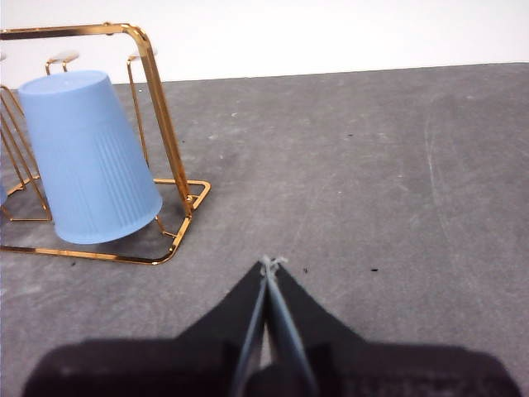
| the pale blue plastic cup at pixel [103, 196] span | 11.9 cm |
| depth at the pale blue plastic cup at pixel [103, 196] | 26.0 cm |
